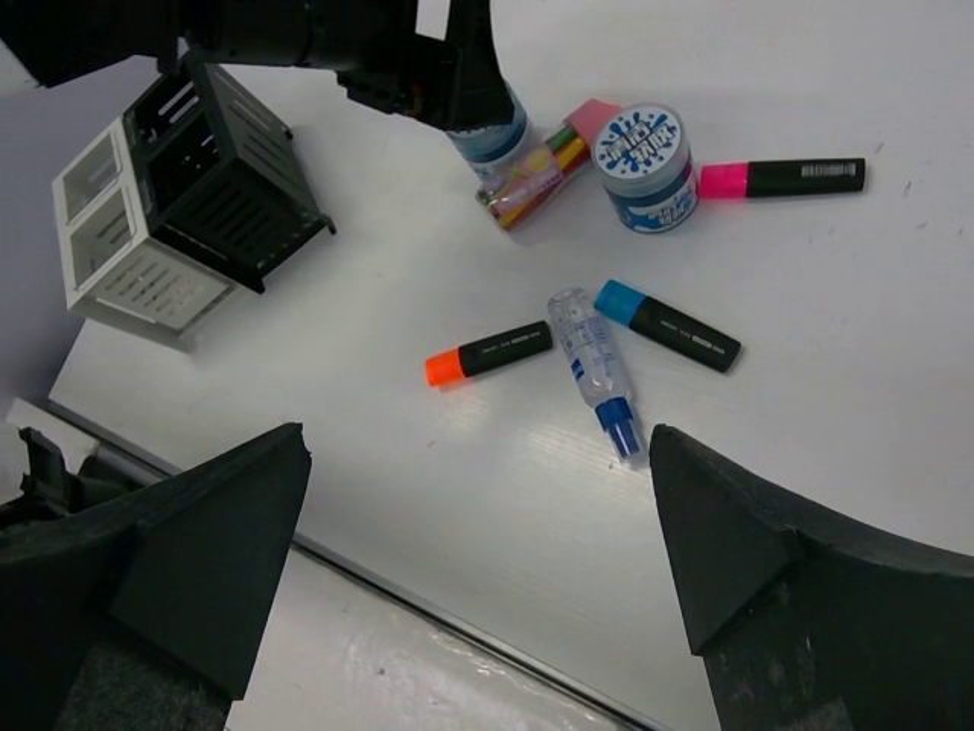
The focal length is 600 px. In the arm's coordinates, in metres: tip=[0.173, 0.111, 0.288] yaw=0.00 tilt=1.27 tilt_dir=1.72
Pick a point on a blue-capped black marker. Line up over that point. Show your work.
Blue-capped black marker: at (650, 319)
Where the gripper would land: (677, 528)
Gap right in the image: about -0.002 m
Gap up in the image: about 0.139 m
Image right, in the arm's axes = (cos(yaw), sin(yaw)) = (cos(0.00), sin(0.00)) = (1.000, 0.000)
Image up, in the arm's axes = (-sin(yaw), cos(yaw)) = (0.000, 1.000)
Move = gap right * image right + gap up * image up = -0.002 * (1.000, 0.000) + 0.139 * (0.000, 1.000) = (-0.002, 0.139) m
Target = tip + move = (0.173, 0.111) + (-0.002, 0.139) = (0.171, 0.250) m
Length of the move = sqrt((-0.002)^2 + 0.139^2) = 0.139 m
Lined up to begin with (within 0.02 m)? 0.139 >= 0.02, so no
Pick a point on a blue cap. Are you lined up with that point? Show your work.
Blue cap: at (617, 300)
Where the gripper would land: (677, 528)
Gap right in the image: about -0.024 m
Gap up in the image: about 0.157 m
Image right, in the arm's axes = (cos(yaw), sin(yaw)) = (cos(0.00), sin(0.00)) = (1.000, 0.000)
Image up, in the arm's axes = (-sin(yaw), cos(yaw)) = (0.000, 1.000)
Move = gap right * image right + gap up * image up = -0.024 * (1.000, 0.000) + 0.157 * (0.000, 1.000) = (-0.024, 0.157) m
Target = tip + move = (0.173, 0.111) + (-0.024, 0.157) = (0.149, 0.268) m
Length of the move = sqrt((-0.024)^2 + 0.157^2) = 0.159 m
Lined up (within 0.02 m)? 0.159 >= 0.02, so no
